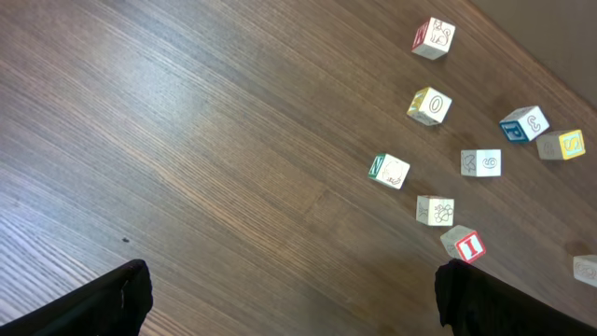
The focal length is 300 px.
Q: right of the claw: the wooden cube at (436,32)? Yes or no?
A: yes
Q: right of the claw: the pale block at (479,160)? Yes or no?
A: yes
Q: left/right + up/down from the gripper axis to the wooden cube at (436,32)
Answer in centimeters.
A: To line the gripper up with the wooden cube at (436,32) in its own frame, it should move 15.0 cm right and 6.1 cm up.
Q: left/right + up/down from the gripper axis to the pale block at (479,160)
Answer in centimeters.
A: Aligning the claw with the pale block at (479,160) in the gripper frame takes 20.4 cm right and 6.9 cm down.
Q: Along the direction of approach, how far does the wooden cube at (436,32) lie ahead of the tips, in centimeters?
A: The wooden cube at (436,32) lies ahead of the gripper tips, along the gripper axis, by 29.1 cm.
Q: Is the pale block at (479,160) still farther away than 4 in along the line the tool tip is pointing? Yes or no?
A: yes
